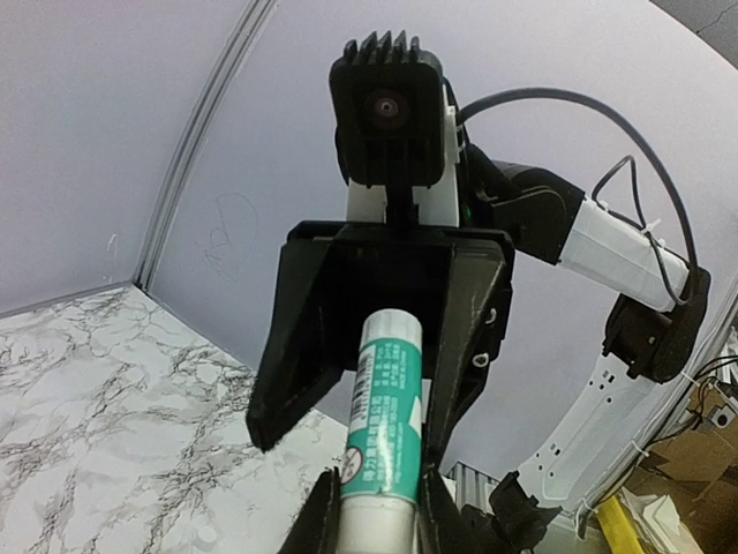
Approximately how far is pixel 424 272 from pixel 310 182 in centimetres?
52.5

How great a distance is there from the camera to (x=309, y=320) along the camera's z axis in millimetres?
139

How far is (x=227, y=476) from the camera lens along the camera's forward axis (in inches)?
15.84

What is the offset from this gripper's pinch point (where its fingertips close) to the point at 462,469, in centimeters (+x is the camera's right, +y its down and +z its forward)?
(15.9, 28.5, 55.8)

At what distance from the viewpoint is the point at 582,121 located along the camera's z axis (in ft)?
1.74

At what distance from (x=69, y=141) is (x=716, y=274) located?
1.06m

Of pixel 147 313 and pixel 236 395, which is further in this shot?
pixel 147 313

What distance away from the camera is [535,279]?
0.59 metres

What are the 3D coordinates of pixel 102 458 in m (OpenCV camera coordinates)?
(-0.296, 0.187, 0.320)

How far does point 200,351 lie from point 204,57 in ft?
1.71

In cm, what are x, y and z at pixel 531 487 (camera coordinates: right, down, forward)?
(18.7, 24.4, 40.1)

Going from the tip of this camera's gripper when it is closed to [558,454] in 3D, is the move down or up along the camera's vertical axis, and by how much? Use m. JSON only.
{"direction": "down", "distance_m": 0.142}

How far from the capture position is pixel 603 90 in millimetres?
513

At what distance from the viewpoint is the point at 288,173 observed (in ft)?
2.10

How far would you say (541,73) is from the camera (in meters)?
0.53

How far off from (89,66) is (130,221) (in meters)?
0.32

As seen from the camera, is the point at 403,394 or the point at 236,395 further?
the point at 236,395

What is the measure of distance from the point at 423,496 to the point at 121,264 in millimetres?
768

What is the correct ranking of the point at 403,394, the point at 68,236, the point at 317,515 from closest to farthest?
the point at 317,515 < the point at 403,394 < the point at 68,236

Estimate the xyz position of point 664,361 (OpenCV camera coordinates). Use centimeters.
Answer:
(28.8, 7.6, 31.0)

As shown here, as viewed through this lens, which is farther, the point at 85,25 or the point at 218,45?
the point at 218,45

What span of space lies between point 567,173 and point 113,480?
73.1 centimetres

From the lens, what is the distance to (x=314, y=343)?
146 millimetres

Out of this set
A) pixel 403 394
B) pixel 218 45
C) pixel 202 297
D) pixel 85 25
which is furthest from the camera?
pixel 202 297

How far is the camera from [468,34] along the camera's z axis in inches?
21.35

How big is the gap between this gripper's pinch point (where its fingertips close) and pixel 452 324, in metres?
0.06

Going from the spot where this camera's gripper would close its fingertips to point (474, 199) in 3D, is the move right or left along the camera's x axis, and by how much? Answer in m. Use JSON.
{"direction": "right", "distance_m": 0.060}
